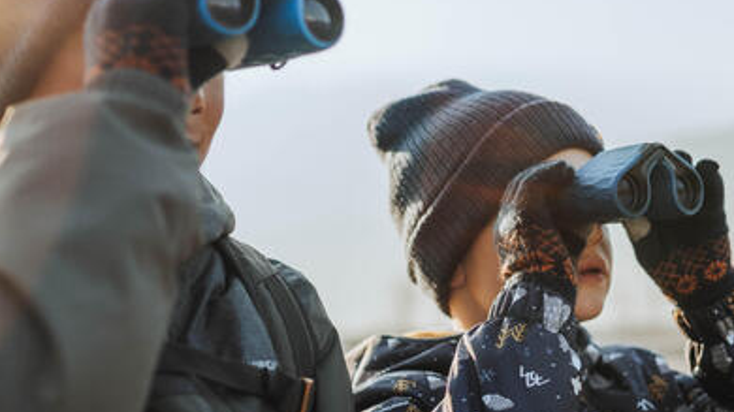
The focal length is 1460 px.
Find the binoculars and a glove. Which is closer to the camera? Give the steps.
Binoculars: at (633, 187), depth ~ 123.5 cm
Glove: at (160, 15), depth ~ 86.9 cm
Comparison: 86.9 < 123.5
Closer: glove
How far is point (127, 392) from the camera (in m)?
0.810
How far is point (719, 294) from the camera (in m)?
1.329
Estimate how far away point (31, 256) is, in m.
0.796
